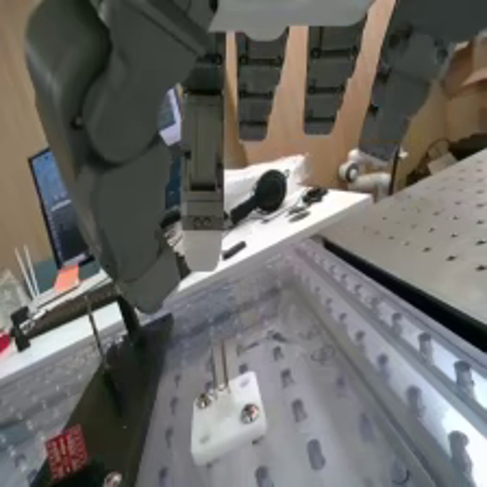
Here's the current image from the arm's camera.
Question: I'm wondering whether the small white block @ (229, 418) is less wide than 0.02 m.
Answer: no

